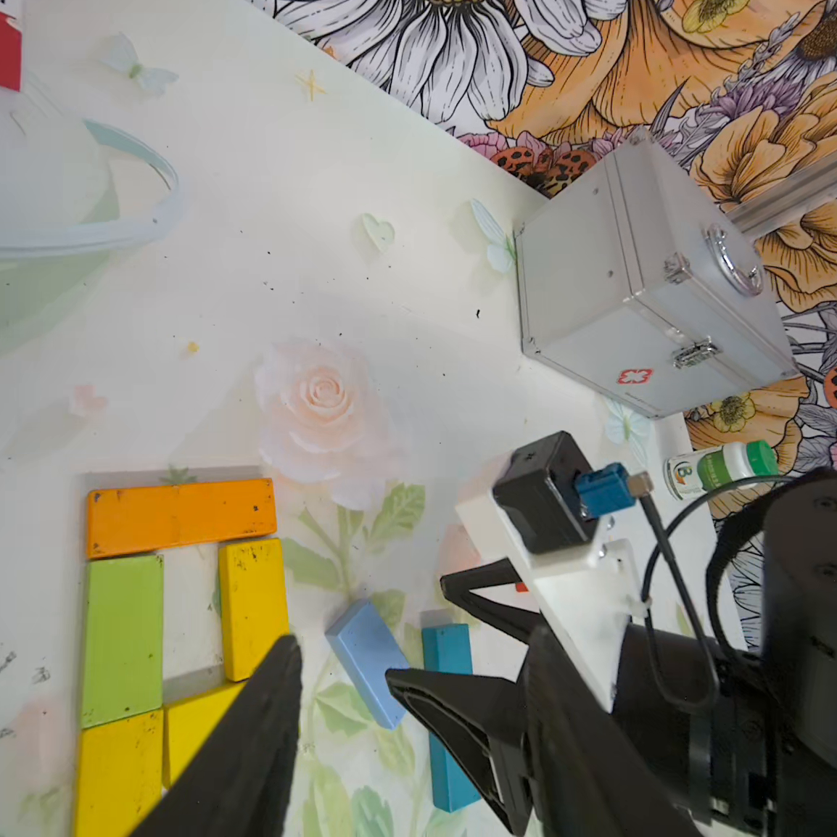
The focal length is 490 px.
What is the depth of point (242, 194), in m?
0.348
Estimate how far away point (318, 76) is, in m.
0.444
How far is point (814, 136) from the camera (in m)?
0.616
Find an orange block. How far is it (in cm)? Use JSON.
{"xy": [146, 518], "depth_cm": 23.2}
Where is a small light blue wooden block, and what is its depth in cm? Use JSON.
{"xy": [359, 635], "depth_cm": 27.6}
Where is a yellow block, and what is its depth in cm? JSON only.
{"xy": [122, 748], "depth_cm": 20.0}
